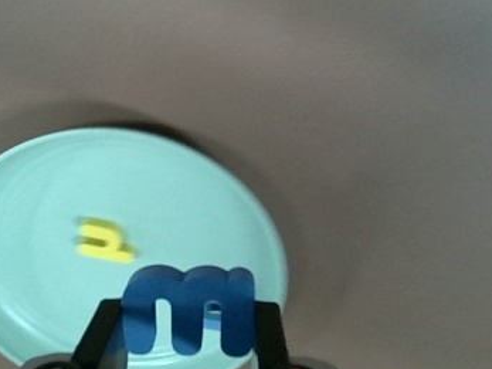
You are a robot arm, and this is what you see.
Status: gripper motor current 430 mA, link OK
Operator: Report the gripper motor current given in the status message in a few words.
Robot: 430 mA
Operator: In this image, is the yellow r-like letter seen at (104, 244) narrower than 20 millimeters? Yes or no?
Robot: No.
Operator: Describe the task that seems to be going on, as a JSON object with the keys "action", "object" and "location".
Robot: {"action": "picking up or placing", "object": "m-shaped letter", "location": "round plate"}
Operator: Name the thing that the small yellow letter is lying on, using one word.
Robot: Plate
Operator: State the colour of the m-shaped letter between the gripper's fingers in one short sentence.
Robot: The m-shaped letter is blue.
